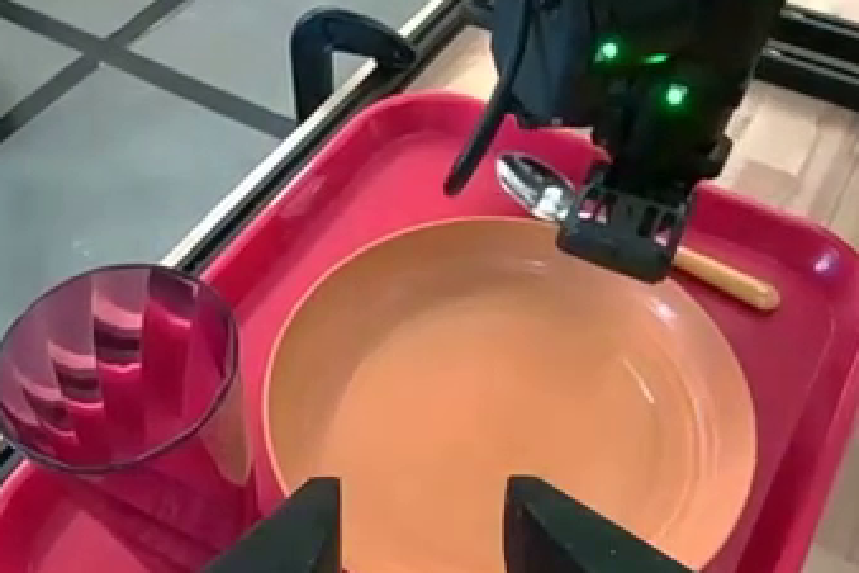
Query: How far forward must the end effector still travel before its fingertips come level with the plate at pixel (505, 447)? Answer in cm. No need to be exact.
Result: 31cm
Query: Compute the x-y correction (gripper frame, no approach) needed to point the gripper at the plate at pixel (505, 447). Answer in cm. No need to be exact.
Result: Right 7cm / down 13cm
